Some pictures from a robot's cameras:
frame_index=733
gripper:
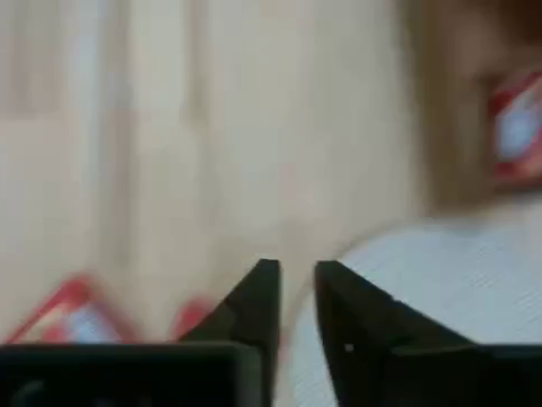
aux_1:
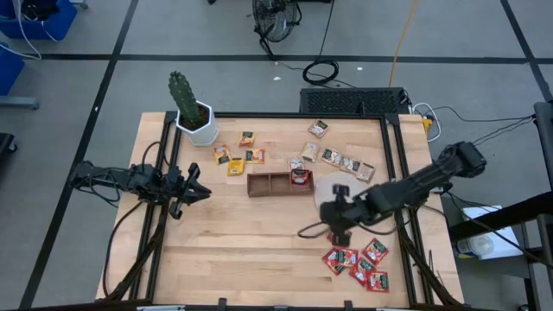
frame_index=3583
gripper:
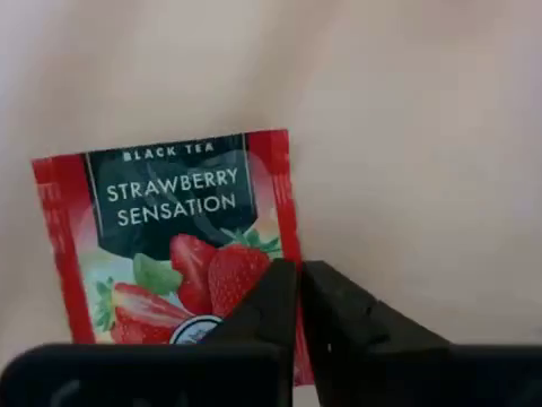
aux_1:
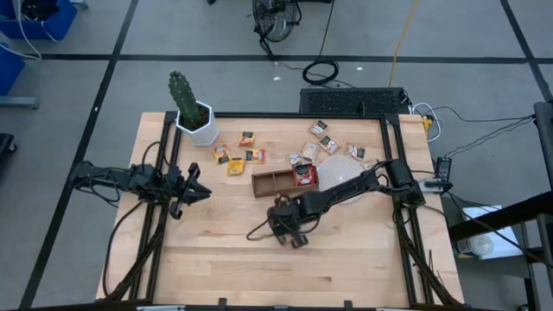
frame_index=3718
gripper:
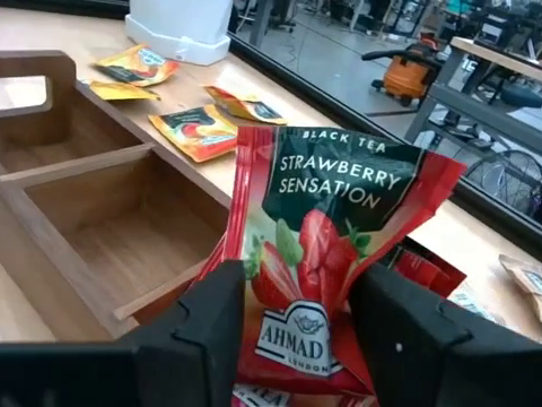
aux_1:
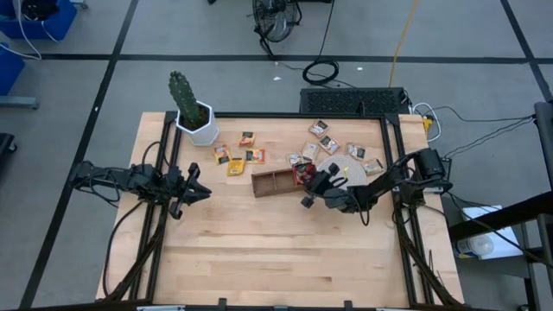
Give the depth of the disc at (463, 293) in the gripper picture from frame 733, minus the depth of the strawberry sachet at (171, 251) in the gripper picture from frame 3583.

13.9 cm

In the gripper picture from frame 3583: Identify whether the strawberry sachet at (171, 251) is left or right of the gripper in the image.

left

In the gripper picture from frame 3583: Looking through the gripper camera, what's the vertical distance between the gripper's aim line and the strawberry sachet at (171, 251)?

up by 1.2 cm

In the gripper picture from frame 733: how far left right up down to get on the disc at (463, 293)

right by 11.9 cm / down by 7.9 cm

